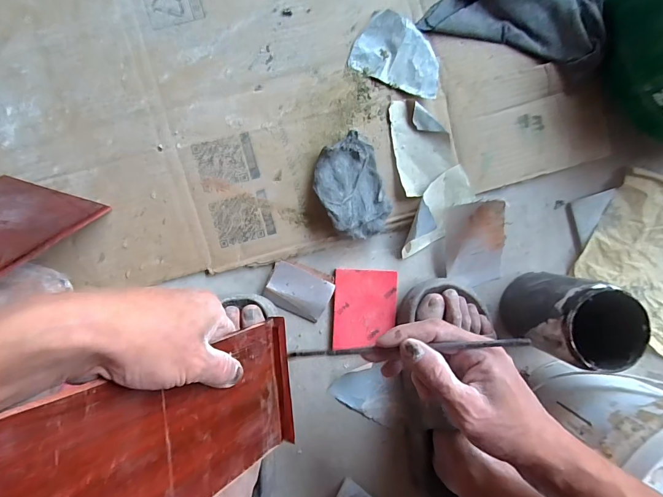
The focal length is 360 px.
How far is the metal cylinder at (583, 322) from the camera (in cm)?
39.3
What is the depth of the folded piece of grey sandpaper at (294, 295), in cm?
42.3
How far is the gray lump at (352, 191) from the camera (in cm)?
40.8
